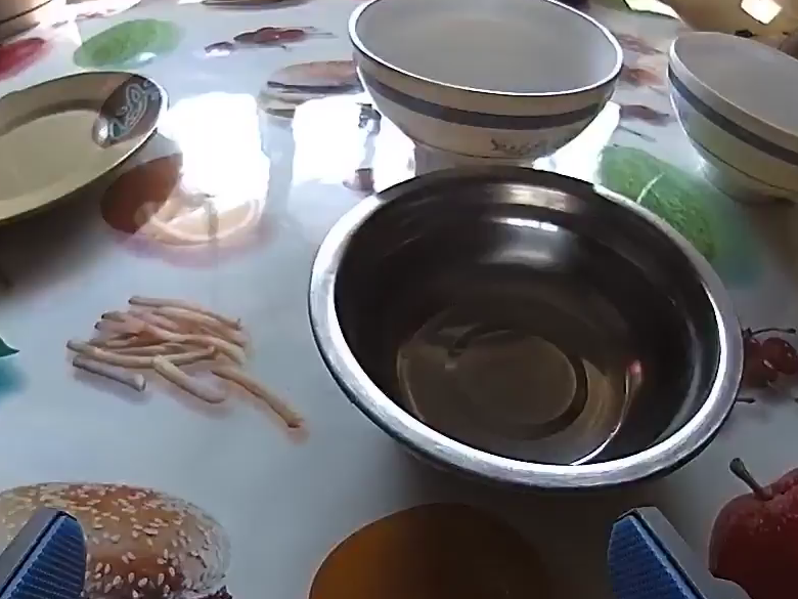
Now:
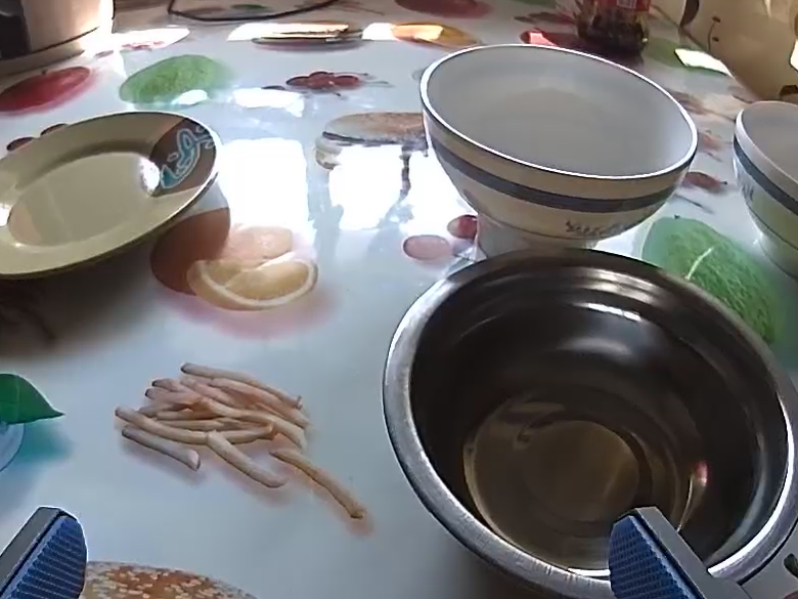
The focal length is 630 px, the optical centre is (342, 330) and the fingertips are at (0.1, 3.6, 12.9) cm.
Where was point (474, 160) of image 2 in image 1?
[399, 86]
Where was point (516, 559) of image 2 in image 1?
[453, 459]
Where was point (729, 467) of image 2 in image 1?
[663, 366]
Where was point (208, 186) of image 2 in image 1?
[153, 134]
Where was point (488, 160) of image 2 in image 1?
[412, 85]
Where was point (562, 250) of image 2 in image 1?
[489, 168]
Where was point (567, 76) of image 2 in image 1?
[491, 7]
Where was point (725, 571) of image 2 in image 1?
[656, 456]
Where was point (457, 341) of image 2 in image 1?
[386, 255]
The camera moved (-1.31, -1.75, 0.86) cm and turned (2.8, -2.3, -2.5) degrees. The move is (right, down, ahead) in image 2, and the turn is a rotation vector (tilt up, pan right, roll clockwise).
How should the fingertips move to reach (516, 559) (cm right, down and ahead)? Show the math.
In image 1: (453, 459)
Lens distortion: too large to triangulate
Estimated depth ≈ 13.0 cm
Right of the camera ≈ 3.9 cm
Down from the camera ≈ 5.1 cm
Offset = (right, down, depth) - fingertips = (3.9, 5.1, 13.0) - (0.1, 3.6, 12.9) = (3.8, 1.5, 0.1) cm
Would closing now pinch that exact spot? maybe
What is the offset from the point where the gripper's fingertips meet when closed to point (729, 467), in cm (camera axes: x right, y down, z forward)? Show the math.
In image 1: (663, 366)
Lens distortion: too large to triangulate
Estimated depth ≈ 16.5 cm
Right of the camera ≈ 12.0 cm
Down from the camera ≈ 4.2 cm
Offset = (right, down, depth) - fingertips = (12.0, 4.2, 16.5) - (0.1, 3.6, 12.9) = (11.9, 0.6, 3.6) cm
Would closing now pinch that exact spot? no
